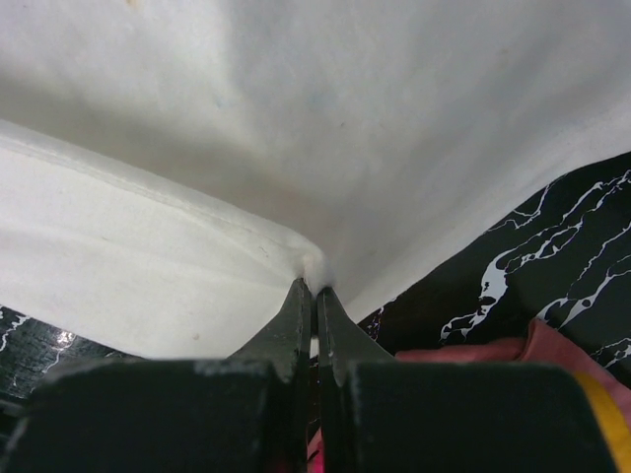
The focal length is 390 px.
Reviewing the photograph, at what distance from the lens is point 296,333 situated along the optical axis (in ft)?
0.301

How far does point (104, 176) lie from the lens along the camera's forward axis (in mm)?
155

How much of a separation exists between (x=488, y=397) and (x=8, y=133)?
181 millimetres

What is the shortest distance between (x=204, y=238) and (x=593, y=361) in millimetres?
237

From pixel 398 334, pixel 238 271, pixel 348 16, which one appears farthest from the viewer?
pixel 398 334

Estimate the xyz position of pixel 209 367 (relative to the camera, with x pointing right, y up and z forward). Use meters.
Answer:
(-0.010, -0.011, 0.033)

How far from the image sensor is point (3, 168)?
15.1 centimetres

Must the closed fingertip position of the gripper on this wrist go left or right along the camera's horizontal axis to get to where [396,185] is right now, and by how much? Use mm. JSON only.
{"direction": "right", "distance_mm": 36}

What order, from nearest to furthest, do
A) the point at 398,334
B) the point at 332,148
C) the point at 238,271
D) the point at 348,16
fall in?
the point at 348,16 → the point at 332,148 → the point at 238,271 → the point at 398,334

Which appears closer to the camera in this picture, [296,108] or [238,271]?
[296,108]

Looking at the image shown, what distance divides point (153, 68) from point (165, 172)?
41 millimetres

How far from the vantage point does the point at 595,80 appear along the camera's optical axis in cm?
14.7

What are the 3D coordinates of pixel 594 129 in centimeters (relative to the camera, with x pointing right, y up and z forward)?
(11.3, 4.6, 15.7)

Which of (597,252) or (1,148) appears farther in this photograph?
(597,252)

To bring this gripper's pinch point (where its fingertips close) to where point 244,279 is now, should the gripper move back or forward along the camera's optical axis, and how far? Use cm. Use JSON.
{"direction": "forward", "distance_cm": 4.0}

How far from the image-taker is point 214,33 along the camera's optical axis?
130mm

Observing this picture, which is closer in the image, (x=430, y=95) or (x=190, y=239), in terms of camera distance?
(x=430, y=95)

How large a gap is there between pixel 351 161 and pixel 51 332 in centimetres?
18.2

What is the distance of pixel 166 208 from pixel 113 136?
34 millimetres

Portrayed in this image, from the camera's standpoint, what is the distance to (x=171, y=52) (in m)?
0.132

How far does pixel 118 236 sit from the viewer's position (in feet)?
0.563

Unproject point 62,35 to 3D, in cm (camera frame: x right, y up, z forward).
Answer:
(-8.6, 6.8, 12.7)

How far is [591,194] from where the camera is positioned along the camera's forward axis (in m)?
0.181

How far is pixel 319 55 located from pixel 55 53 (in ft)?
0.296

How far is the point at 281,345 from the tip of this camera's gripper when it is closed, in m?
0.065

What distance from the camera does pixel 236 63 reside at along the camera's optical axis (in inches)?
5.37

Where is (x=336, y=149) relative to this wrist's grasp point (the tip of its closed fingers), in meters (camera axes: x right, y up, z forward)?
(0.009, 0.057, 0.008)
